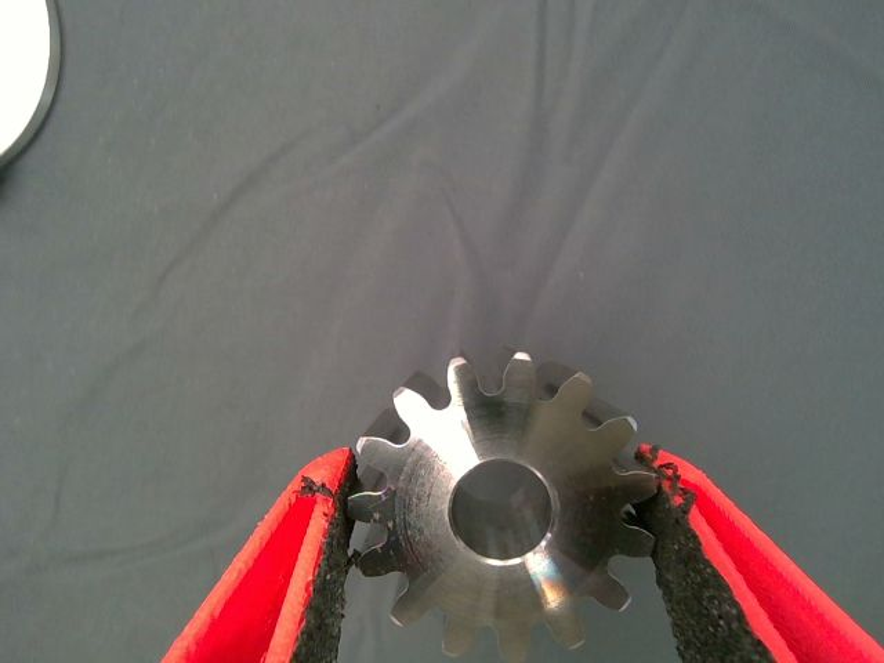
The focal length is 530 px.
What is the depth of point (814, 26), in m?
0.247
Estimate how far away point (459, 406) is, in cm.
8.3
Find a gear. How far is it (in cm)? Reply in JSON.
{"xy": [499, 507], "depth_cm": 8.4}
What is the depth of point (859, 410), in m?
0.278
